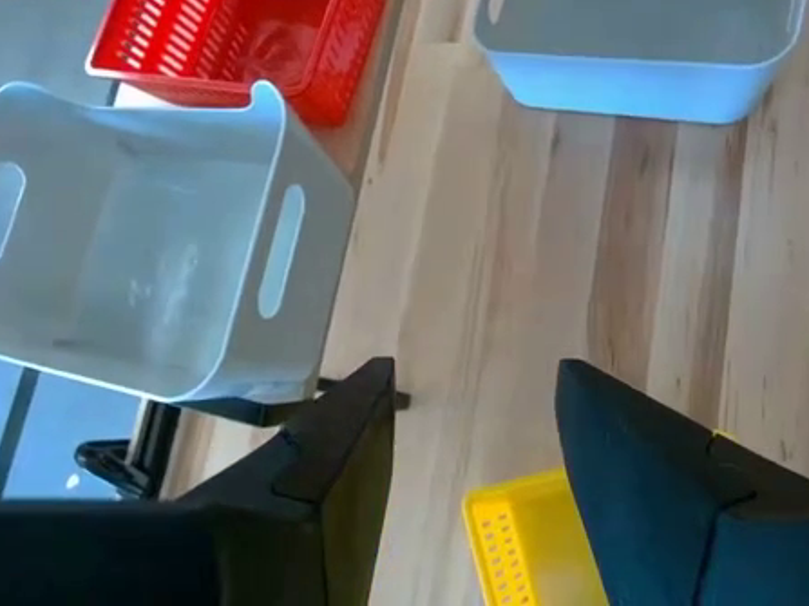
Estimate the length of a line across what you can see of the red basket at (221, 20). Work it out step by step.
Physical size ≈ 15.3 cm
Opposite edges: (112, 5), (370, 43)
Size in the image = √((370 - 112)² + (43 - 5)²) = 261 px
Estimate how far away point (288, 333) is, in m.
0.268
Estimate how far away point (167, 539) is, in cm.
3.4
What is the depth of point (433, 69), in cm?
49.3
